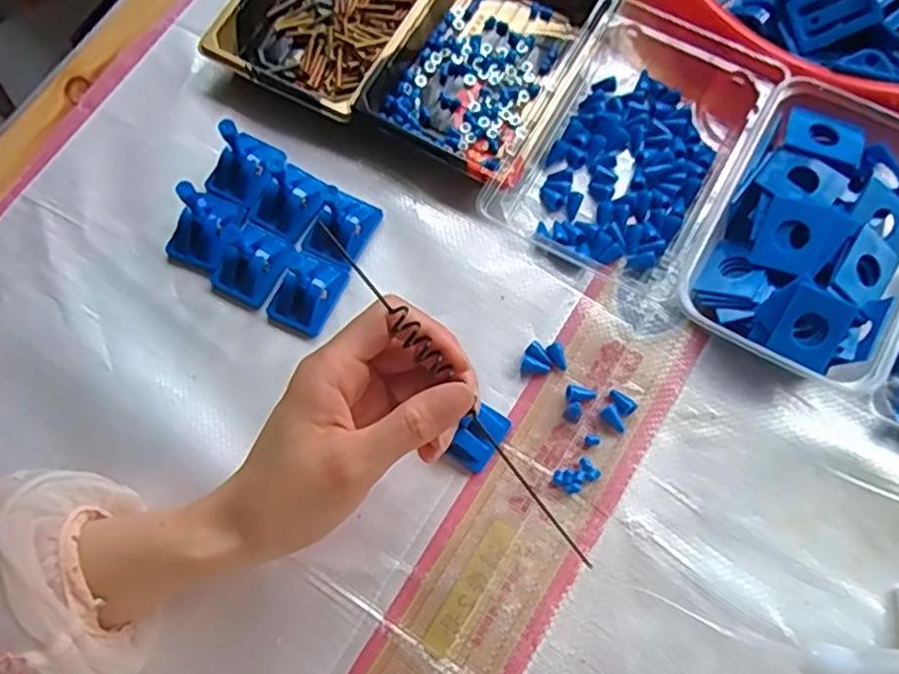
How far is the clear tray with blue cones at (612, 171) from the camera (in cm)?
40.0
